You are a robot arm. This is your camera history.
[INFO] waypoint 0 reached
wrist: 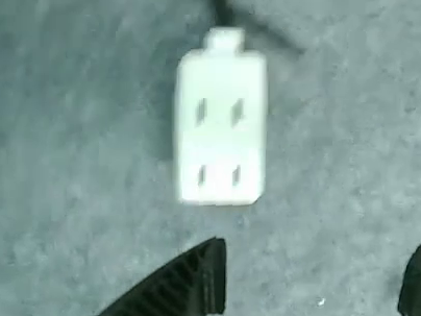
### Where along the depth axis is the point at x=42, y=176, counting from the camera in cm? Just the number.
18.9

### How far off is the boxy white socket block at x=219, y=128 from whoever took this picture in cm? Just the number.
15.6

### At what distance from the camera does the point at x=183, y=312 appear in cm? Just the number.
10.0

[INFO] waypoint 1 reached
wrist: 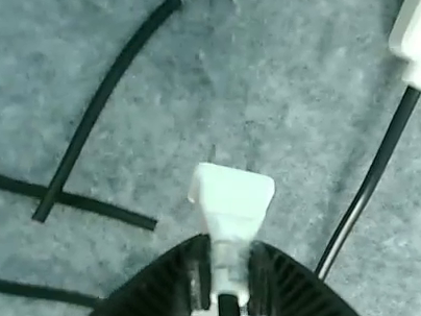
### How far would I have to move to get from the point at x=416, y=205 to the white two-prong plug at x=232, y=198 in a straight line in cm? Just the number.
8.4

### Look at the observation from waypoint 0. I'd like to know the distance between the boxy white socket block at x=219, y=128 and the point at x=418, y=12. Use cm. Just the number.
7.9

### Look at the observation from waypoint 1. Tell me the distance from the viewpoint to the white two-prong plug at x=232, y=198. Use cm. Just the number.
13.5

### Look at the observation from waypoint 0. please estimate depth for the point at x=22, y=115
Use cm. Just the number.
18.2

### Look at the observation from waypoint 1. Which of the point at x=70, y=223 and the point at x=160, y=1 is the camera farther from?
point at x=70, y=223

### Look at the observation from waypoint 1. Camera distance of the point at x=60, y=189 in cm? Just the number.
17.3

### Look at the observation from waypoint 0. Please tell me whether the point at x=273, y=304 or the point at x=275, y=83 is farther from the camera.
point at x=273, y=304

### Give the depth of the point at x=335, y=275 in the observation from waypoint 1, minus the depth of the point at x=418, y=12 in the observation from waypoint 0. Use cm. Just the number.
2.9

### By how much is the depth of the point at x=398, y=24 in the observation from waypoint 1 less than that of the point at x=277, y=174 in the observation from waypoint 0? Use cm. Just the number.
2.7

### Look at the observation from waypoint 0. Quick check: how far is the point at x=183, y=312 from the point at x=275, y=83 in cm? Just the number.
9.5

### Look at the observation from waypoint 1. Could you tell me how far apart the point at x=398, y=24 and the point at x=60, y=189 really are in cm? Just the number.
12.9

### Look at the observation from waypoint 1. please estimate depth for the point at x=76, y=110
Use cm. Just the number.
17.7

